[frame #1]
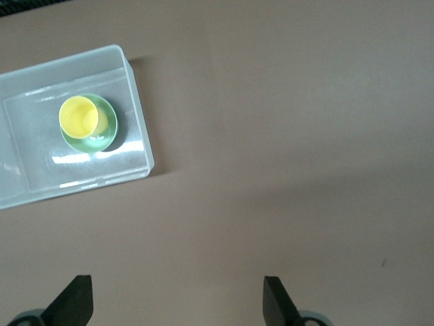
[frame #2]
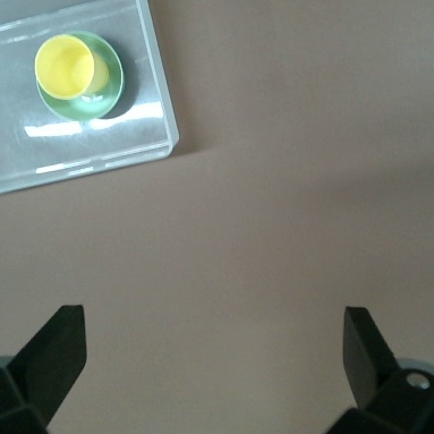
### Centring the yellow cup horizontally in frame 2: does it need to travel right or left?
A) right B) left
A)

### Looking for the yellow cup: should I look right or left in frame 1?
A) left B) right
A)

